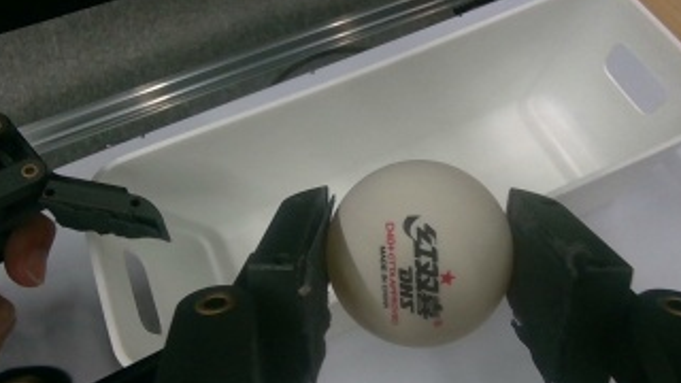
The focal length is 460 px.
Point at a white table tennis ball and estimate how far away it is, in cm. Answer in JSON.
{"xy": [420, 250], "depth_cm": 7.8}
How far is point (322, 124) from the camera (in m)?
0.243
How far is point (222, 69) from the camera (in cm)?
119.4
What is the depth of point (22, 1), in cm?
111.4
